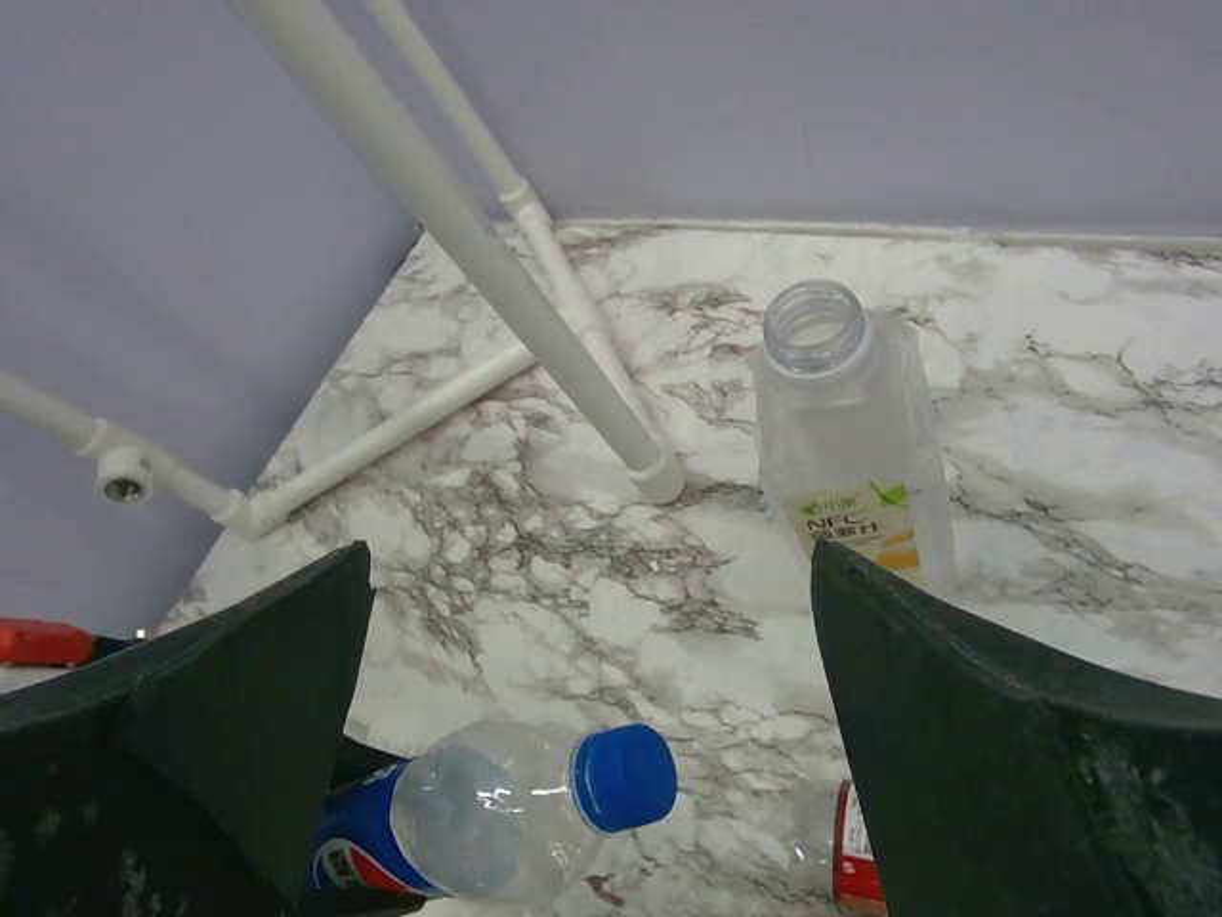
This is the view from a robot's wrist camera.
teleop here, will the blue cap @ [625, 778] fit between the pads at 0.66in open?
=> no
